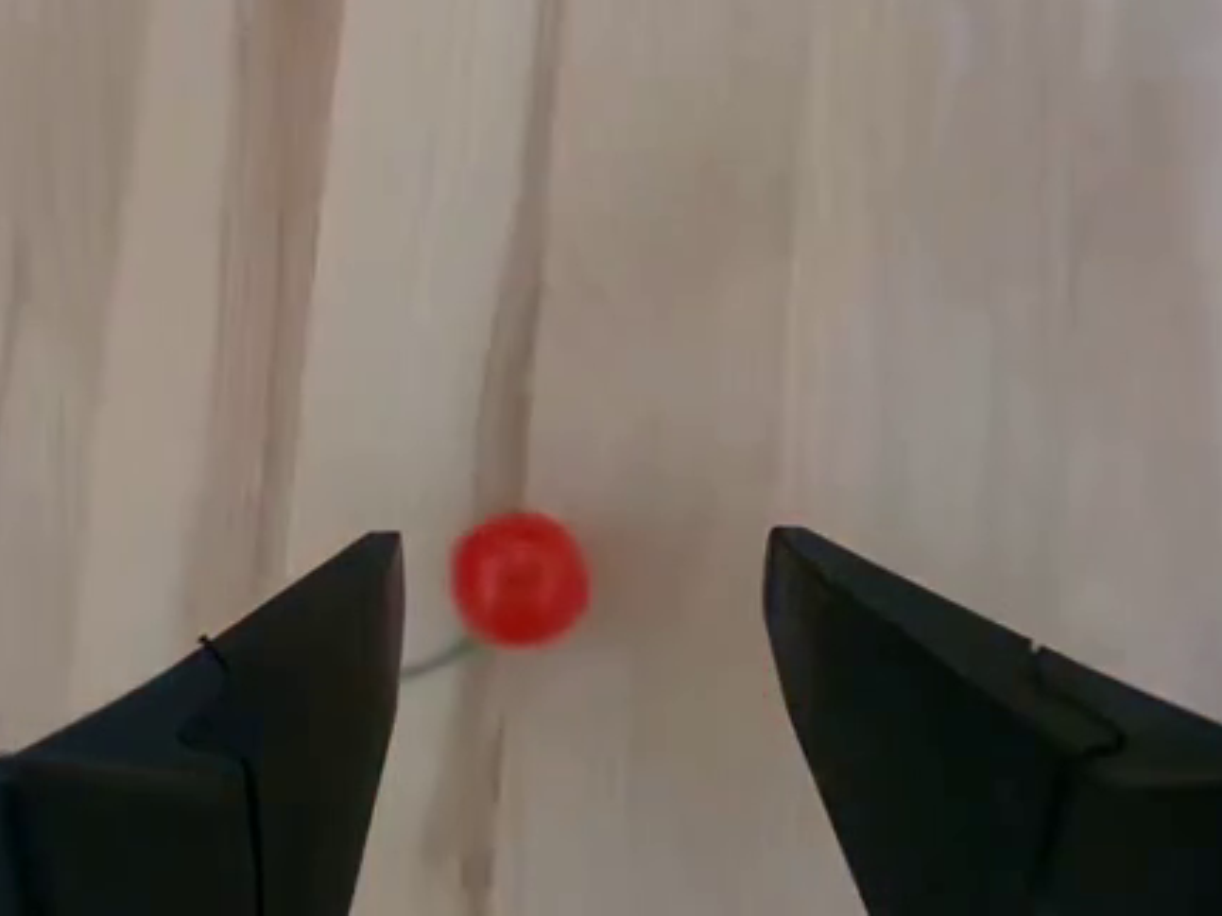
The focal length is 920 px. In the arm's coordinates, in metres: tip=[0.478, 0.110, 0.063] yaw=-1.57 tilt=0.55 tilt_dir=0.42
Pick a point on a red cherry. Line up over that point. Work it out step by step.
Red cherry: pixel (520, 562)
Going straight down, the gripper lands at: (635, 559)
Error right in the image ≈ -0.017 m
Error up in the image ≈ -0.001 m
Image right, in the arm's axes = (cos(yaw), sin(yaw)) = (cos(-1.57), sin(-1.57)) = (0.001, -1.000)
Image up, in the arm's axes = (-sin(yaw), cos(yaw)) = (1.000, 0.001)
Move = error right × image right + error up × image up = -0.017 × (0.001, -1.000) + (-0.001) × (1.000, 0.001) = (-0.001, 0.017) m
Goal = tip + move = (0.478, 0.110) + (-0.001, 0.017) = (0.477, 0.127) m
Length of the move = √((-0.001)² + 0.017²) = 0.017 m
Lined up before moving (within 0.02 m)? 0.017 < 0.02, so yes
